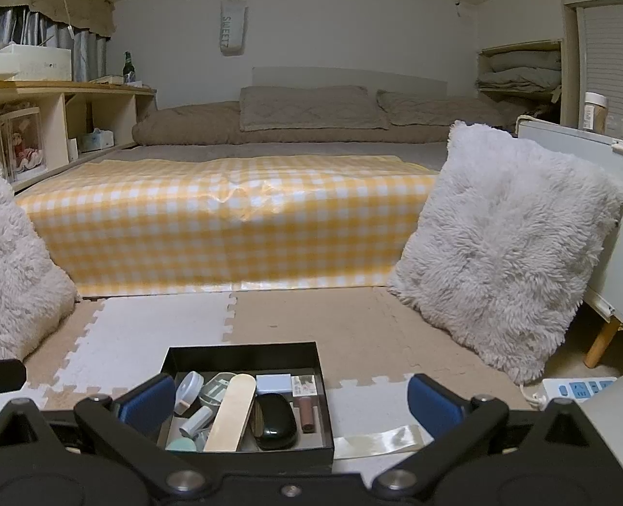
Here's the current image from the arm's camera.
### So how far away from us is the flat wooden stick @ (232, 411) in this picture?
37.1 centimeters, roughly.

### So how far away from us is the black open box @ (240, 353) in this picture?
45.0 centimeters, roughly.

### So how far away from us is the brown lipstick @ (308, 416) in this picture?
39.3 centimeters, roughly.

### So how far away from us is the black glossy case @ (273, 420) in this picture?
37.1 centimeters, roughly.

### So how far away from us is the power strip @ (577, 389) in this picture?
39.3 centimeters, roughly.

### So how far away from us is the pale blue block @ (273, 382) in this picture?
44.1 centimeters, roughly.

